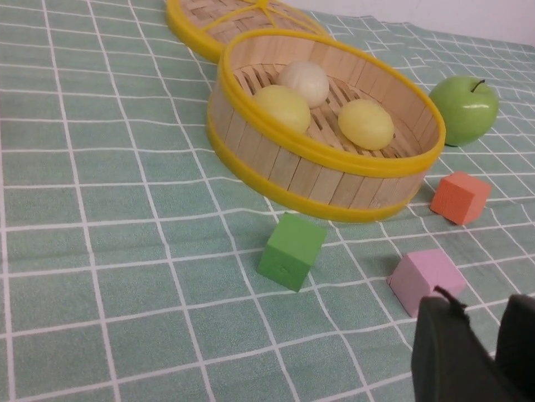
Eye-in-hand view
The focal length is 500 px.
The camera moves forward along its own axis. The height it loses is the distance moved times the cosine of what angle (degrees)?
52
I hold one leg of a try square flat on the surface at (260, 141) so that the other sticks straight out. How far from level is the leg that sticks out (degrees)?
5
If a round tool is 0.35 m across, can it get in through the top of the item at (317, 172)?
nope
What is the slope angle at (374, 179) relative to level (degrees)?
88
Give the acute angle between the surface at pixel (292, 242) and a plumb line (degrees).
83
